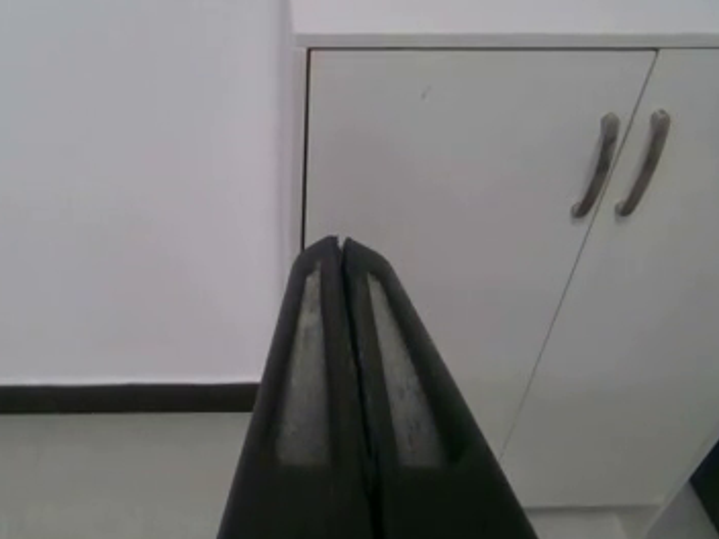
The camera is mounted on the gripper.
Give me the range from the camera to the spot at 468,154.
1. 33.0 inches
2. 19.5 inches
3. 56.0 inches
2
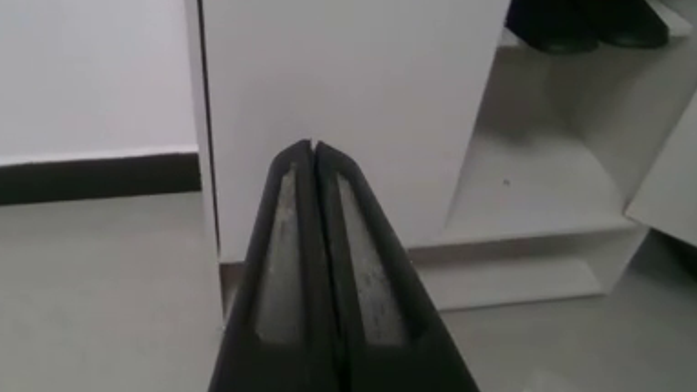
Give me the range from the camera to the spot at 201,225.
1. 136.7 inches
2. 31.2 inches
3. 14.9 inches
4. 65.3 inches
2
